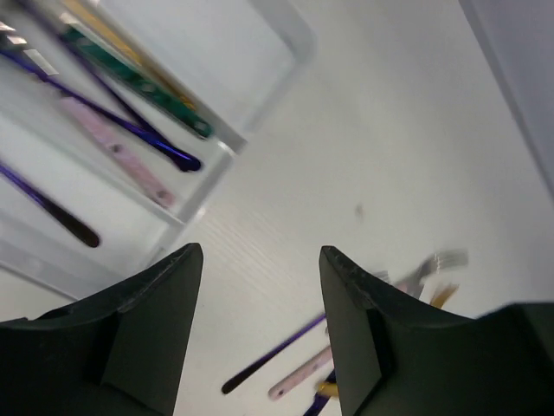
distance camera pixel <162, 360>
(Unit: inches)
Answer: 3.9 in
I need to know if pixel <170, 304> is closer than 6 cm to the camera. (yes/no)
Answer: no
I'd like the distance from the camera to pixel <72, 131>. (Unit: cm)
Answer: 23.1 cm
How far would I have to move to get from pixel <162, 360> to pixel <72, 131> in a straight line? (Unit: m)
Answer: 0.196 m
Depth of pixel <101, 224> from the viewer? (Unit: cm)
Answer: 25.1 cm
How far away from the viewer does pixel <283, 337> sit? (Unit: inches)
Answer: 13.8 in
